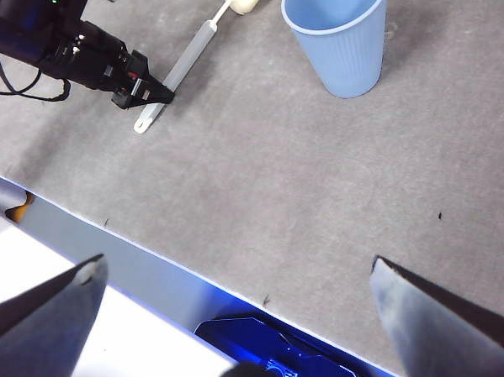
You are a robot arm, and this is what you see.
The axial distance from the jaws to the cup is 212 millimetres.
Lining the jaws up with the cup requires a translation of 85 millimetres to the right and 66 millimetres up.
